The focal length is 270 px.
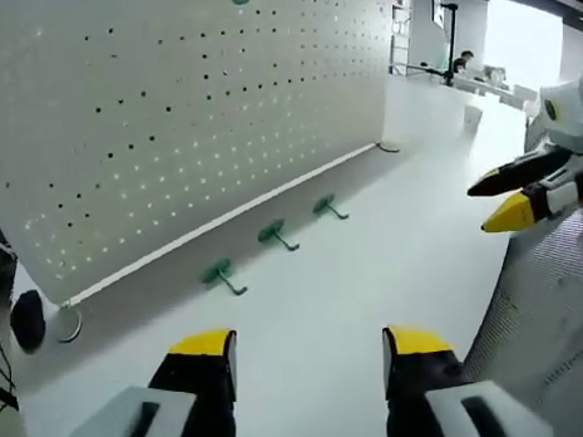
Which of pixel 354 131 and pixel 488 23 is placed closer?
pixel 354 131

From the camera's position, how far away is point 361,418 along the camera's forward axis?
169 mm

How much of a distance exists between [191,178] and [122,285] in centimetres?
16.8

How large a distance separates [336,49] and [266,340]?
0.43 metres

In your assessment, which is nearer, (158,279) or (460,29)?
(158,279)

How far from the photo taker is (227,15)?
0.24 metres

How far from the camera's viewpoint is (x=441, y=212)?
0.38 meters

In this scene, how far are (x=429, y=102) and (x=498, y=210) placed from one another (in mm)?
1088

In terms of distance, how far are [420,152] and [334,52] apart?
0.33 metres

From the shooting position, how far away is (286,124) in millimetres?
383

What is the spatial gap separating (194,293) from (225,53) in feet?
0.92

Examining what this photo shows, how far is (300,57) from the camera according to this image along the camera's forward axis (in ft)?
1.10

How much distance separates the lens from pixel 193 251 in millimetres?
334

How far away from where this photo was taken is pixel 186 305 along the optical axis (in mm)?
268

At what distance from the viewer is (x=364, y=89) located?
0.47 metres

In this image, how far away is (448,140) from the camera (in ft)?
2.09

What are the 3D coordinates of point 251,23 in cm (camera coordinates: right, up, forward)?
(-5.4, 23.9, 26.0)

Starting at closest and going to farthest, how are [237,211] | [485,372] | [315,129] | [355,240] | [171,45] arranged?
[485,372] < [171,45] < [355,240] < [237,211] < [315,129]

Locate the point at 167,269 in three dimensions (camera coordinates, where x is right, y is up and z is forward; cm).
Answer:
(-15.9, -6.6, 31.0)

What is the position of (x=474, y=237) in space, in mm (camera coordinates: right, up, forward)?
(271, -32, 326)

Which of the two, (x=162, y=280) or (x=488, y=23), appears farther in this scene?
(x=488, y=23)

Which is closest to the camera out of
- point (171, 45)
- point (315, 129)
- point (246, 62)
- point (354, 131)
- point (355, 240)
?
point (171, 45)

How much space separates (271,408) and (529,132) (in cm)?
121.9
